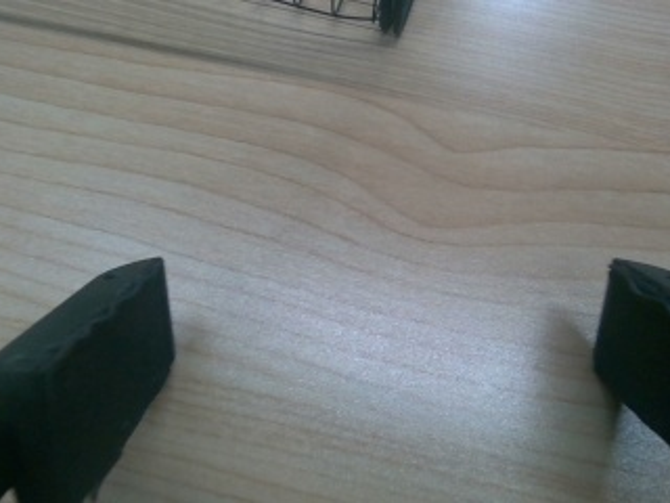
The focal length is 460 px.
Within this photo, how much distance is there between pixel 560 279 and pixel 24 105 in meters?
0.154

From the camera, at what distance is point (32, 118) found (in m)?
0.131

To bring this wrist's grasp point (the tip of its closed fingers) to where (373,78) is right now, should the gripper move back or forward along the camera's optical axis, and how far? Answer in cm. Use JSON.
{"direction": "forward", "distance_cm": 2.4}

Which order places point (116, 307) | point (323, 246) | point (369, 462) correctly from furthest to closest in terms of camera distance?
1. point (323, 246)
2. point (369, 462)
3. point (116, 307)

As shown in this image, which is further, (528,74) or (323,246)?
(528,74)

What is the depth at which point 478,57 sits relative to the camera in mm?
140

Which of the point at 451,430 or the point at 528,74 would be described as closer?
the point at 451,430

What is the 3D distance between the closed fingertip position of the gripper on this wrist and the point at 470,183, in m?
0.035

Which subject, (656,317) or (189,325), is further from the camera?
(189,325)

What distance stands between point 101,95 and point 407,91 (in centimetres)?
9.0

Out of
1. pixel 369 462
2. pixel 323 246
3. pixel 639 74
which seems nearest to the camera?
pixel 369 462

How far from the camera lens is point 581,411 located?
9.3 cm

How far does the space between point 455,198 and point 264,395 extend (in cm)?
6.7

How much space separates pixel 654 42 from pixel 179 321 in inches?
6.47

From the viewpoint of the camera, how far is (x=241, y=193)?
0.388 feet

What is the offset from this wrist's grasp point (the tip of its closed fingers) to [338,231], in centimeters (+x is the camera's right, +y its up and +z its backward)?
(-1.0, 1.1, -0.1)

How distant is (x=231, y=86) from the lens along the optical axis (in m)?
0.135

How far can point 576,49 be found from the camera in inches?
5.56

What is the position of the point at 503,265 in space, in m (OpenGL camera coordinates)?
(0.040, -0.003, -0.108)

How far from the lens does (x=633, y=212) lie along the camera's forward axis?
4.50 inches

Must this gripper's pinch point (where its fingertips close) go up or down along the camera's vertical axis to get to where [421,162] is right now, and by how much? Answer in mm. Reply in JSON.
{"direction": "up", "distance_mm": 30}

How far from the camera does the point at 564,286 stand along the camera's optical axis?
10.6 centimetres

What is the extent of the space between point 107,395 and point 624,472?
9.5cm

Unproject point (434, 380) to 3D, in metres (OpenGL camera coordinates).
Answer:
(0.021, -0.027, -0.097)

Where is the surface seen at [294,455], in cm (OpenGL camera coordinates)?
(-0.8, -4.1, -9.0)

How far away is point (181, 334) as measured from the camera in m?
0.102

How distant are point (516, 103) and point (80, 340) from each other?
12.4cm
